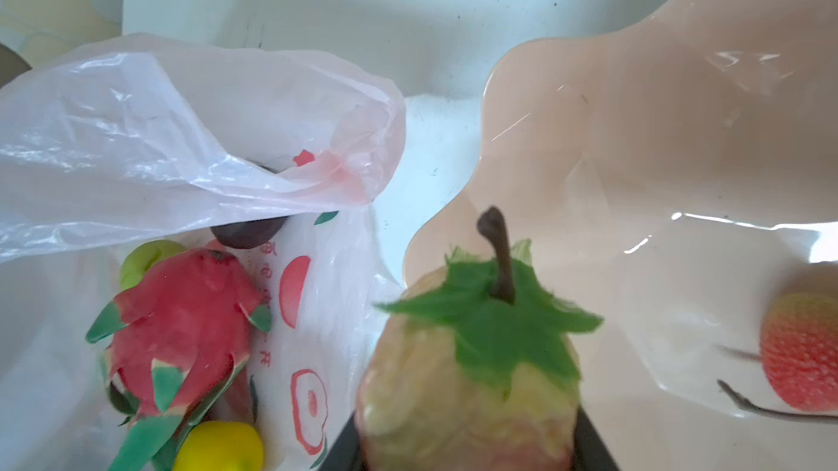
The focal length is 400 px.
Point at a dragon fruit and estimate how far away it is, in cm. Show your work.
Position in the image: (185, 327)
Edges: (93, 326), (209, 408)
Size in the image = √((209 - 93)² + (408 - 326)²) = 142 px
Real size ≈ 10.1 cm
Distance from the camera = focal length · real size / size in the image = 400 · 10.1 / 142 = 28.5 cm
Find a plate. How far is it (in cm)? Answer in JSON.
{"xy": [750, 114], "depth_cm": 16.6}
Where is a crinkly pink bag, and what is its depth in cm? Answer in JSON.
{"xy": [128, 146], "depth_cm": 16.8}
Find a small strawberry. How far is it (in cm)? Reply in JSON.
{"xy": [828, 361], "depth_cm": 14.4}
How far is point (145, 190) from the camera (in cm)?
17.3
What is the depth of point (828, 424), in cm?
16.2
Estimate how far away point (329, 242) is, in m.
0.310
